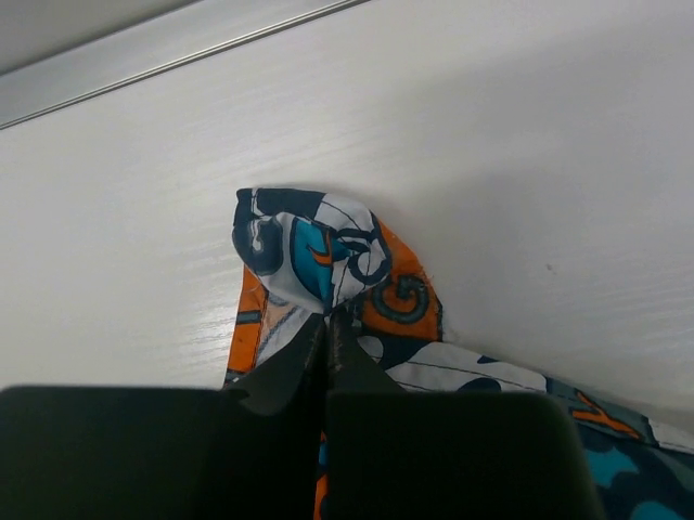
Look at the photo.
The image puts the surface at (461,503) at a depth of 3 cm.
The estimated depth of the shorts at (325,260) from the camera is 14 cm.
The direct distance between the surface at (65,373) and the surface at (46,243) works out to 6 cm.
